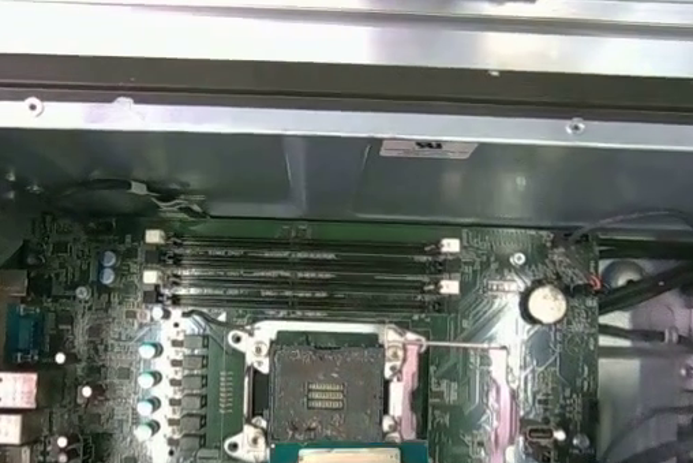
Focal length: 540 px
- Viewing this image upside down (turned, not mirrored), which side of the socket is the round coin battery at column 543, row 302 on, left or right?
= left
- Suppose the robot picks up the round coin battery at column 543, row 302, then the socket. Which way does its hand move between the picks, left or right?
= left
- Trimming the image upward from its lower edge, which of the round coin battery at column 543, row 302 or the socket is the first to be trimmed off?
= the socket
